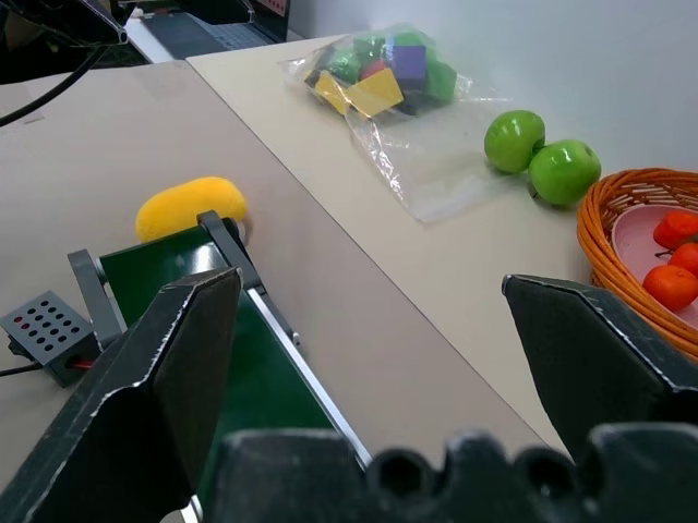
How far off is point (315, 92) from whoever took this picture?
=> 59.3 centimeters
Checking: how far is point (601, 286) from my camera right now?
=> 37.4 centimeters
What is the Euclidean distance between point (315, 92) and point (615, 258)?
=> 42.2 centimeters
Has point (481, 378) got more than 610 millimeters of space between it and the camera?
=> no
